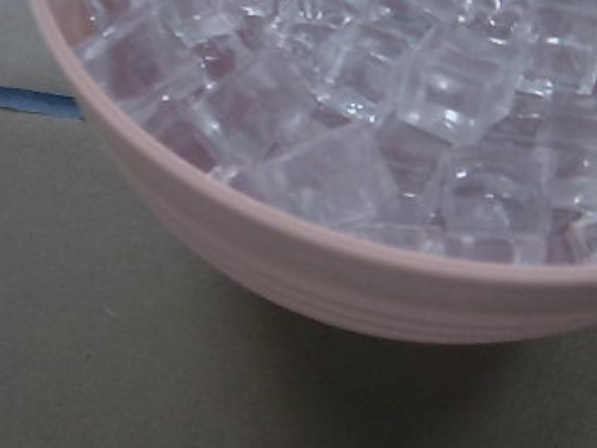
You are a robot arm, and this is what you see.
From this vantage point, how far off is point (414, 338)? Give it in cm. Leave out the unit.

17.2

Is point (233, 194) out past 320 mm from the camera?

no

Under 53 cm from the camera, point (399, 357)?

yes

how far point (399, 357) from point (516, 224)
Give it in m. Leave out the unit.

0.062

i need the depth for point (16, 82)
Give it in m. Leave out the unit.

0.269

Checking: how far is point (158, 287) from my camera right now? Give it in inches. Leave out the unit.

9.1

